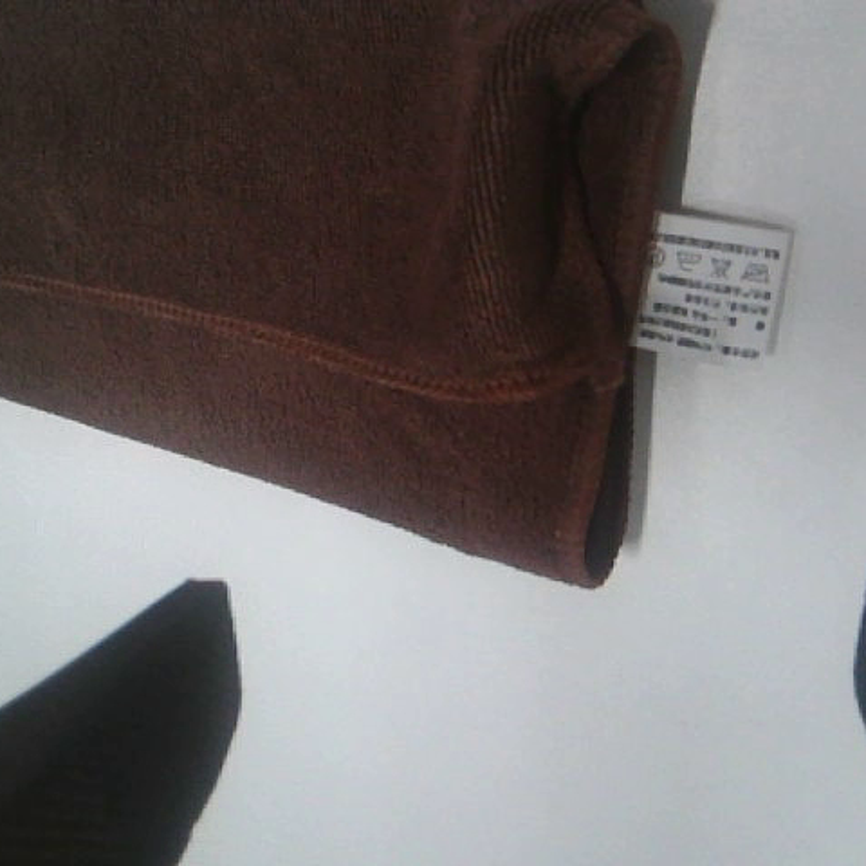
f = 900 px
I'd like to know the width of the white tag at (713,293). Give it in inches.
1.0 in
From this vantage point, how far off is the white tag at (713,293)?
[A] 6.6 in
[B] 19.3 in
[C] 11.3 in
[A] 6.6 in
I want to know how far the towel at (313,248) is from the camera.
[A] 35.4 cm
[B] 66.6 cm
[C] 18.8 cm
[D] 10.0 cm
[C] 18.8 cm
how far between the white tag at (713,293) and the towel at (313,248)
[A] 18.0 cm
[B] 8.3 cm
[B] 8.3 cm
